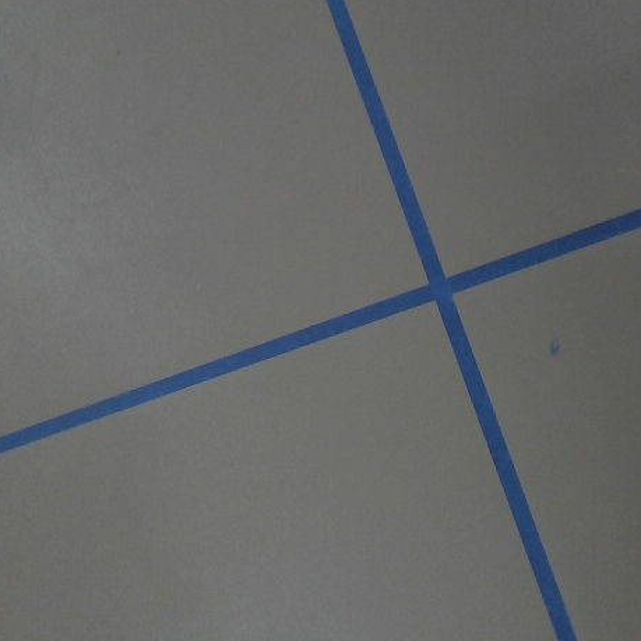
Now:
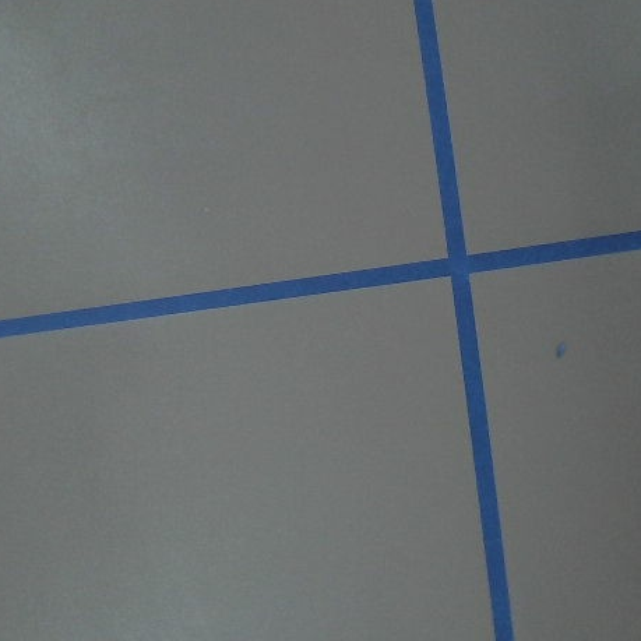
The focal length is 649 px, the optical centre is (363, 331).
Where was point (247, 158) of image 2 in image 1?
[226, 231]
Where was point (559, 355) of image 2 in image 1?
[553, 353]
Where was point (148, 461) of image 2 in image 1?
[191, 530]
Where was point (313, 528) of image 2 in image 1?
[356, 564]
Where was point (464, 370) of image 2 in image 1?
[466, 386]
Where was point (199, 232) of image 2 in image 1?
[196, 308]
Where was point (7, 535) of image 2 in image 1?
[76, 624]
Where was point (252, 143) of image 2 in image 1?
[227, 216]
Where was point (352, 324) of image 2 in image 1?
[353, 364]
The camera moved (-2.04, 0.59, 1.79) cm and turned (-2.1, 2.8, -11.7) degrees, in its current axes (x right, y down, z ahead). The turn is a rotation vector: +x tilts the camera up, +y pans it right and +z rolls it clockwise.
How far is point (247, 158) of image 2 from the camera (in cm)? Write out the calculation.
Same point in image 1: (226, 231)
Lens distortion: small
With the camera's turn undone = (226, 231) rotated by (2.1, -2.8, 11.7) degrees = (218, 176)
Shift in x = 218 - 247 = -29 px
Pixels from centre = 218 - 363 = -145 px
Depth = (focal length * move right - pixels from centre * move ahead) / shift = (649 * (-2.04) - (-145) * 1.79) / (-29) = (-1323.96 - (-259.55)) / (-29) = -1064.41 / (-29) = 36.7 cm
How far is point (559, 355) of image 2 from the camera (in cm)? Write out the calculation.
Same point in image 1: (553, 353)
Lens distortion: small
With the camera's turn undone = (553, 353) rotated by (2.1, -2.8, 11.7) degrees = (513, 364)
Shift in x = 513 - 559 = -46 px
Pixels from centre = 513 - 363 = 150 px
Depth = (focal length * move right - pixels from centre * move ahead) / shift = (649 * (-2.04) - 150 * 1.79) / (-46) = (-1323.96 - 268.5) / (-46) = -1592.46 / (-46) = 34.6 cm
